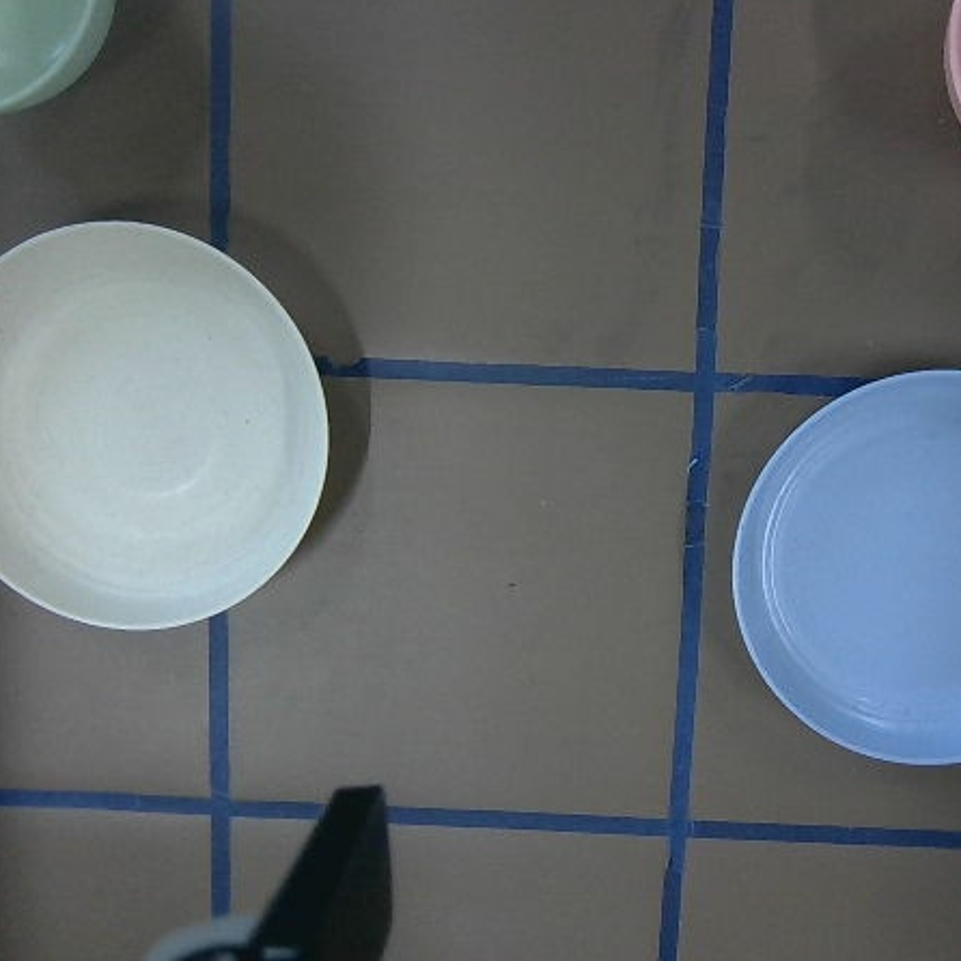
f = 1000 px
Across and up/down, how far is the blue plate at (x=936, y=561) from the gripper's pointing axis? right by 15.4 cm and down by 4.2 cm
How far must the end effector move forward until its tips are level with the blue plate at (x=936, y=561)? 35.6 cm
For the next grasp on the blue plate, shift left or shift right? right
